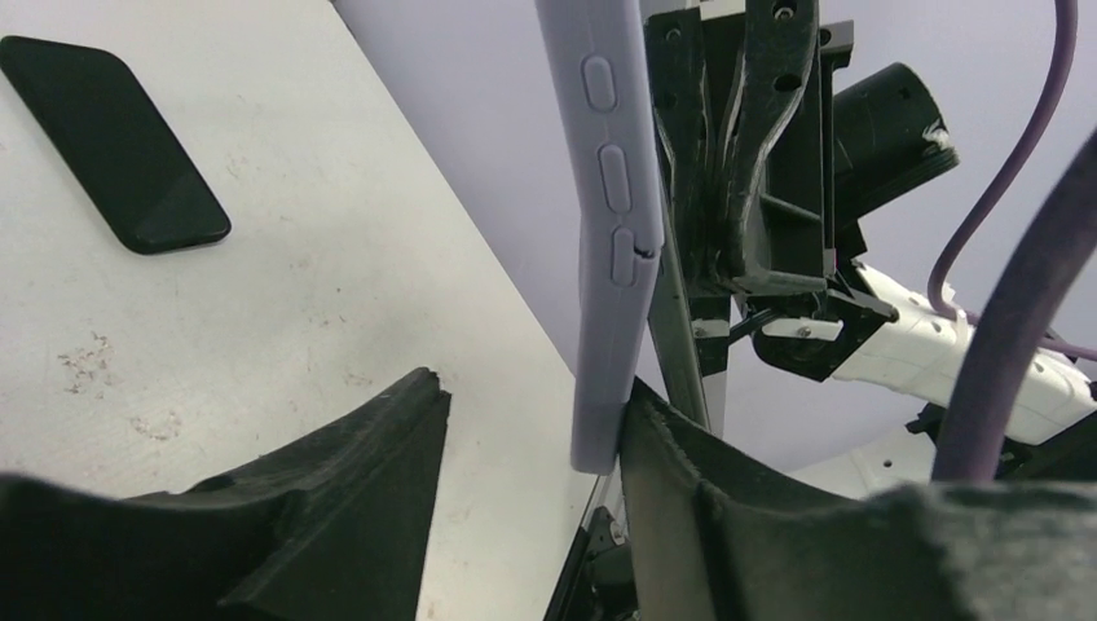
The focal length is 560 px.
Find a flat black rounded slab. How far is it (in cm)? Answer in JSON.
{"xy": [114, 145], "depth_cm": 35.8}
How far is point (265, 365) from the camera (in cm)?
38.4
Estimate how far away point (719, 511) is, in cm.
5.8
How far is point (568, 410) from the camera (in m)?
0.72
